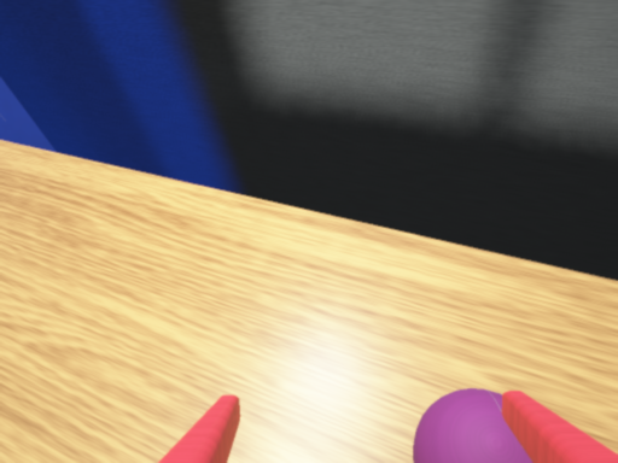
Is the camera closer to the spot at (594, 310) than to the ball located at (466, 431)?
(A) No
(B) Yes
A
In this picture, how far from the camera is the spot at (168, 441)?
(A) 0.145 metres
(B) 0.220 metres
B
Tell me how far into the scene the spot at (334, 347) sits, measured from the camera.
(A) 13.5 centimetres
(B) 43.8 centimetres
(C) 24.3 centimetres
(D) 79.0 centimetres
C
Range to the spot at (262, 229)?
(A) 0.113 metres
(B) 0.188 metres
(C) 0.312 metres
C
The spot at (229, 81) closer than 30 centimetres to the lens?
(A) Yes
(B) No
B
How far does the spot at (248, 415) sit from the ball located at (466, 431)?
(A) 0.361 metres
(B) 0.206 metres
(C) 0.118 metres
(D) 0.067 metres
C
